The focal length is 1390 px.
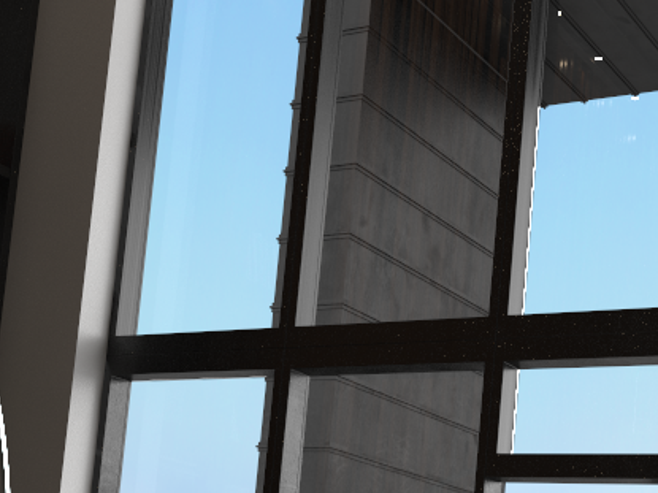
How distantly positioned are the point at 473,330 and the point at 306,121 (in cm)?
113

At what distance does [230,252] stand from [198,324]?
0.99 feet

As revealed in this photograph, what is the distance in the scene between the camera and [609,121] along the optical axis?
15.5 ft

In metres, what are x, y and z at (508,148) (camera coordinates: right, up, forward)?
(0.61, 0.33, 4.80)

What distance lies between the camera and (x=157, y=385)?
5494 mm

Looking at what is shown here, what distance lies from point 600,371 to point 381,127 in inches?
52.1

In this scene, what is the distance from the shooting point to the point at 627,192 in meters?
4.62

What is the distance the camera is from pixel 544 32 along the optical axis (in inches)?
197

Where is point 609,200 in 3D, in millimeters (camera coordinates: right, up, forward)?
(929, 151, 4648)

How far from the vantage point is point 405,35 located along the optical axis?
5314mm

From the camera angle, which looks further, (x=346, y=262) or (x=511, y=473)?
(x=346, y=262)

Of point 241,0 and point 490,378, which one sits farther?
point 241,0

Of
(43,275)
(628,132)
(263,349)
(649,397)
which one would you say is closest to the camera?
(649,397)

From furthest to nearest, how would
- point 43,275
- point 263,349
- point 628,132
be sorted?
point 43,275
point 263,349
point 628,132

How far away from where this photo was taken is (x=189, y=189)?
569cm

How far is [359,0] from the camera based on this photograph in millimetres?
5484

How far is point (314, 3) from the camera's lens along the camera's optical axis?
5.46 metres

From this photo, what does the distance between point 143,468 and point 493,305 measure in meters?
1.63

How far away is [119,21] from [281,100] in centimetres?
76

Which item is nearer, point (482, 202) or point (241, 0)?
point (482, 202)

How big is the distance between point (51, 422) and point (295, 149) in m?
1.40

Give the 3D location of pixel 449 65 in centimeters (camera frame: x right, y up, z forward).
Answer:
(44, 63, 517)

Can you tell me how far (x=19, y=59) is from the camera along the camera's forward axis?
235 inches
